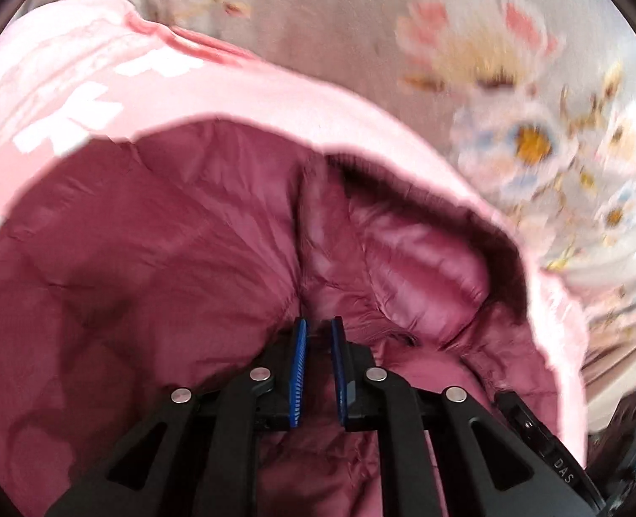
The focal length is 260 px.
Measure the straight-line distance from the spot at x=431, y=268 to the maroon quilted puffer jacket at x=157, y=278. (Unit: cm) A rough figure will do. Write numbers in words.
nineteen centimetres
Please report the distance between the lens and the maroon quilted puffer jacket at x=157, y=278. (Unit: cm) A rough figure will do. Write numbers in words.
ten centimetres
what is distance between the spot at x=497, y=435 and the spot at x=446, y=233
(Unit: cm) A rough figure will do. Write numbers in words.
nineteen centimetres
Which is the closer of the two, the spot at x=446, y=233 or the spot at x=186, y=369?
the spot at x=186, y=369
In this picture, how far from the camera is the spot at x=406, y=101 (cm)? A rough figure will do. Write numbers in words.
twenty-nine centimetres
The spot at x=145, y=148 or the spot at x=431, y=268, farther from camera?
the spot at x=431, y=268
